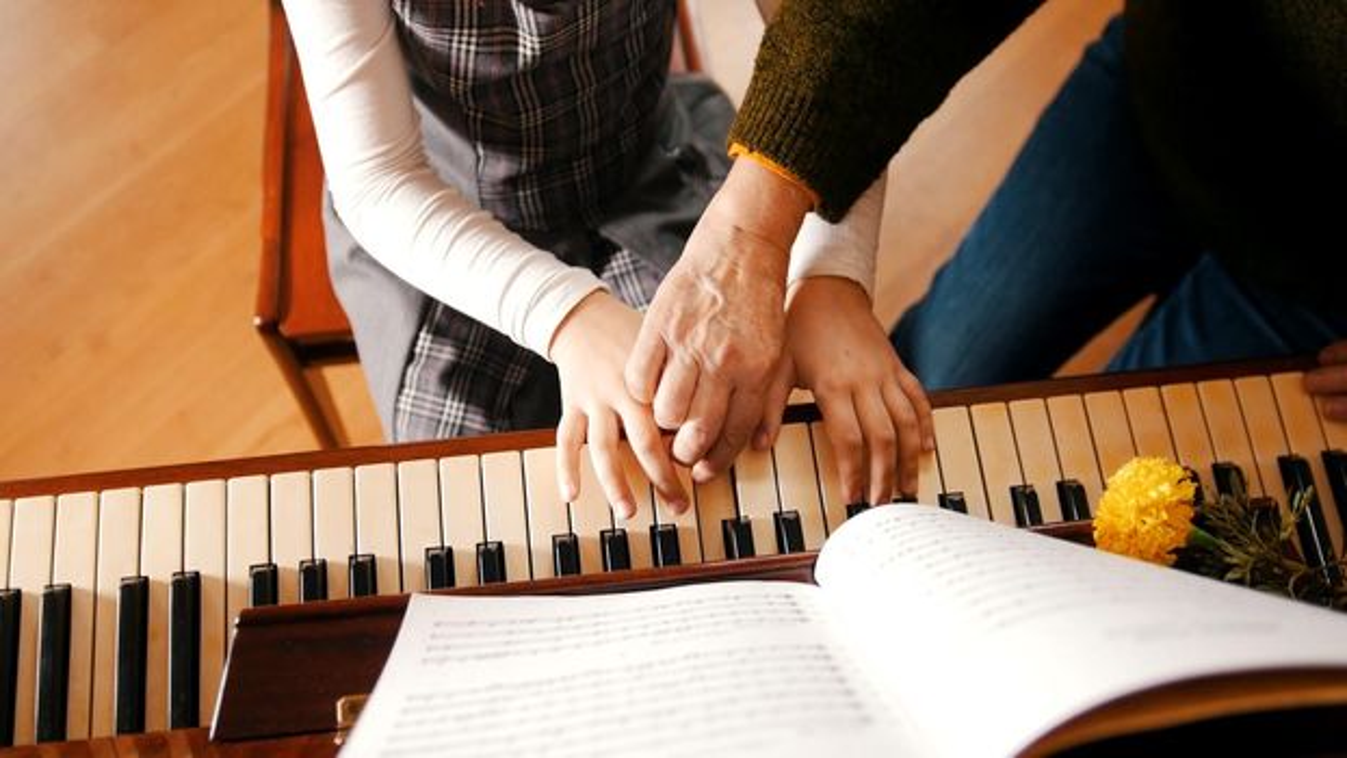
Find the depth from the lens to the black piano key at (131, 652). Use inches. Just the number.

30.9

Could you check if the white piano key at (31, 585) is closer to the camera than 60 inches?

Yes

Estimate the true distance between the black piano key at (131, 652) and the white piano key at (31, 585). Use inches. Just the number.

2.8

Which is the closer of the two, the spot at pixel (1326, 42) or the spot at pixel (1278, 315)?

spot at pixel (1326, 42)

